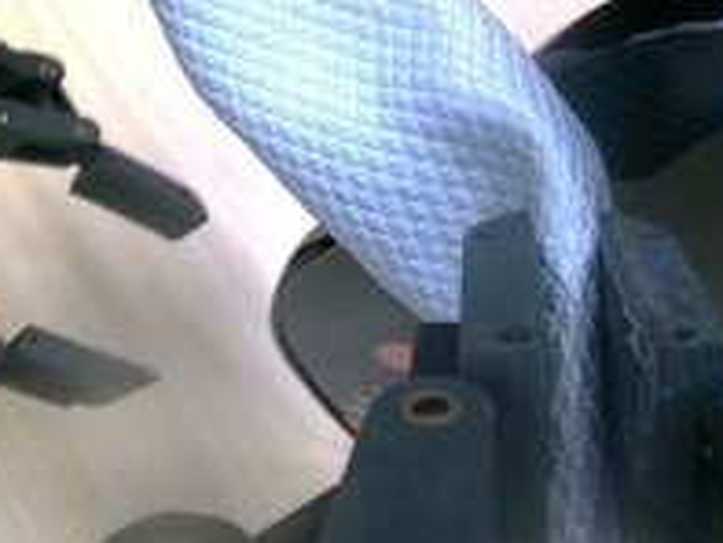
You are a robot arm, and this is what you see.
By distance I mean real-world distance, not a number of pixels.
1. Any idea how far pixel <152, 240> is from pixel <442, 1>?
27.3 centimetres
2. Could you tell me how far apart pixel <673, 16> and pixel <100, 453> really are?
28.1 centimetres
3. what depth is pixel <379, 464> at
6.4 centimetres
